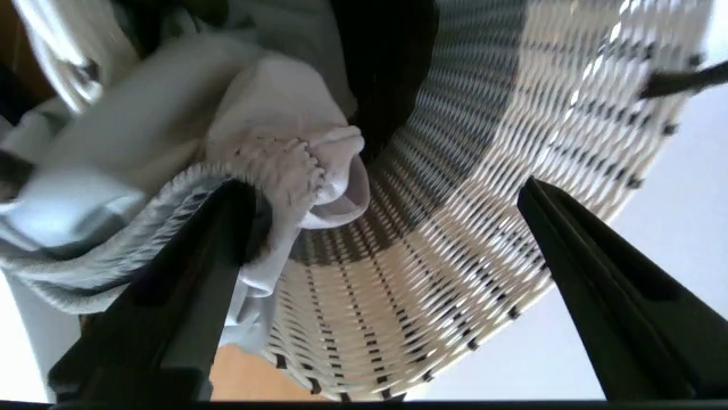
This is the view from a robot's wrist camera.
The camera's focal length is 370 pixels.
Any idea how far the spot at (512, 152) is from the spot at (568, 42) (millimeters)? About 99 millimeters
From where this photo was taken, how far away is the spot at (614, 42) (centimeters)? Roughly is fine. About 26 centimeters
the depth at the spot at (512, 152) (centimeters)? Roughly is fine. About 35 centimeters
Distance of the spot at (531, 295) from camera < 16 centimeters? No
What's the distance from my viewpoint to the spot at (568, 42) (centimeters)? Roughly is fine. About 29 centimeters
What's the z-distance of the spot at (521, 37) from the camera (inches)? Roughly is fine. About 13 inches
